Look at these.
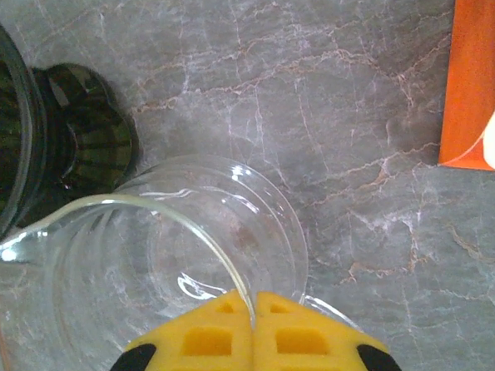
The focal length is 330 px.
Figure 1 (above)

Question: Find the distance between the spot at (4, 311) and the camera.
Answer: 0.226 m

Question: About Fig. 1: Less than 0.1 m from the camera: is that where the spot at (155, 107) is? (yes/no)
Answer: no

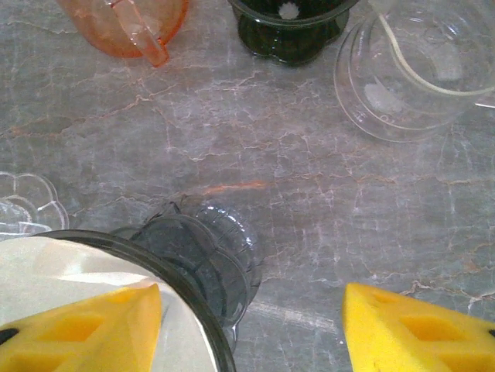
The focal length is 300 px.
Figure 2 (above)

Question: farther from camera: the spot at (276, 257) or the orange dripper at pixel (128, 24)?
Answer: the spot at (276, 257)

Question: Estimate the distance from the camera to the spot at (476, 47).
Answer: 0.246 m

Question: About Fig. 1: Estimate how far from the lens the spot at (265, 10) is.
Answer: 0.175 m

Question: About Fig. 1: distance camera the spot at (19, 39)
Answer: 0.196 m

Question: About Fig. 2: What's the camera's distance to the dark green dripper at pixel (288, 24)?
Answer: 0.184 m

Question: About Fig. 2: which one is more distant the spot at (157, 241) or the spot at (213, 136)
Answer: the spot at (213, 136)

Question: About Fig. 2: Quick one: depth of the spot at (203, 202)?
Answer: 0.268 m

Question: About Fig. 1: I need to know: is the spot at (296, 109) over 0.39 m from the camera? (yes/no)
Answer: no

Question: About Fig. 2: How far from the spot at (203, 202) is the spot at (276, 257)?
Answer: 0.080 m

